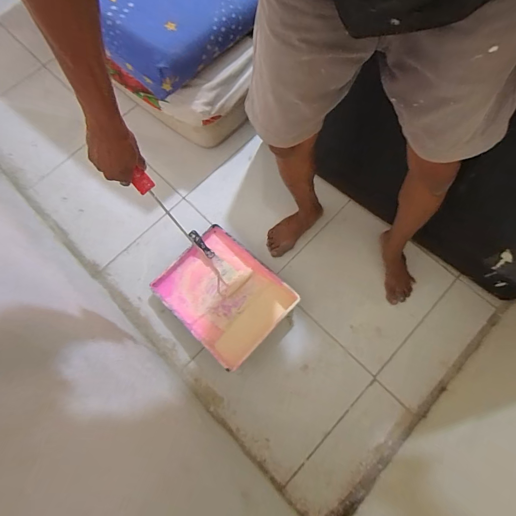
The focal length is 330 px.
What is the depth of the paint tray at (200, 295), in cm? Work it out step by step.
Edge pixels: (182, 253), (266, 337)
Physical size ≈ 35.4 cm
Apparent size = √((266 - 182)² + (337 - 253)²) = 119 px
Depth = focal length × physical size / apparent size = 330 × 35.4 / 119 = 98.2 cm
